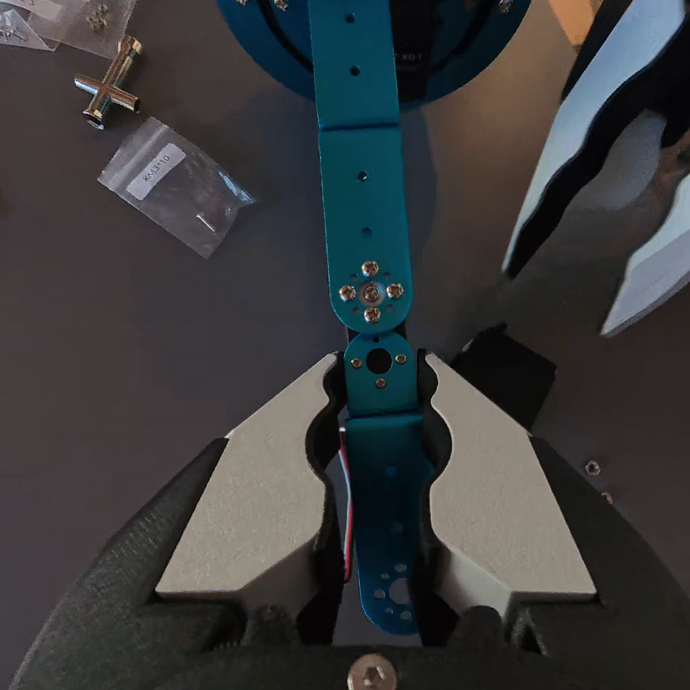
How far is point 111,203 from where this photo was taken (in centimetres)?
20.9

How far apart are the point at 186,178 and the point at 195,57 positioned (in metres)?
0.073

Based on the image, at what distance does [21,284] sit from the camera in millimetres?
195

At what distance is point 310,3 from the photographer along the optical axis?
0.141m

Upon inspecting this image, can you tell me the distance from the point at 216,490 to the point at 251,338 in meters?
0.116

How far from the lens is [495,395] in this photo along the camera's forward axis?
6.64 inches

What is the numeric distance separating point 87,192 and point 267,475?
18.6 cm

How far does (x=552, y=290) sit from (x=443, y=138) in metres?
0.100

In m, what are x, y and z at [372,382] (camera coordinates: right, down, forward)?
(0.009, 0.012, 0.126)

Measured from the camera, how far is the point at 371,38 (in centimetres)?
13.8

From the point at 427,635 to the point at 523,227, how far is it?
0.509ft

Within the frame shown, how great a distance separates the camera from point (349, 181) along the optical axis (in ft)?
0.433

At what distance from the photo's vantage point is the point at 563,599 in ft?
0.181

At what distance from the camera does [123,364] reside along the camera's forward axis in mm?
186

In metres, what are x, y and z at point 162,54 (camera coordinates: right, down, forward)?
(-0.089, -0.142, 0.235)

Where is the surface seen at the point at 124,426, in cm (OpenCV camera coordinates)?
(-9.0, 3.6, 17.8)

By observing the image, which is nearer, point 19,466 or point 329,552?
point 329,552

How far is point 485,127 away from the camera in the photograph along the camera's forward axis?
9.22 inches

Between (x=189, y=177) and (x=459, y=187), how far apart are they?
5.22 inches
